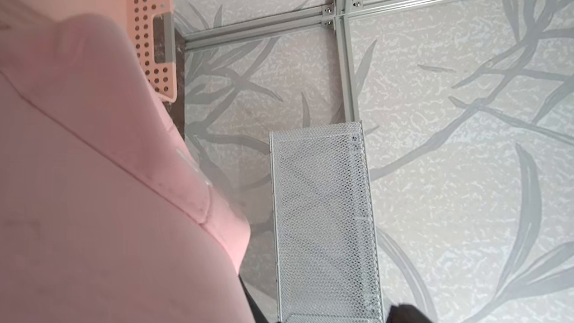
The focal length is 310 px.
<question>Which vertical edge of the picture, right or left, is furthest from the pink baseball cap at x=106, y=313? Format: JSON</question>
<answer>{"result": "right"}</answer>
<question>Where would you grab the pink baseball cap at x=106, y=313, its right or left side, to pull it out toward the nearest side edge of the image? Format: JSON</question>
<answer>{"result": "left"}</answer>
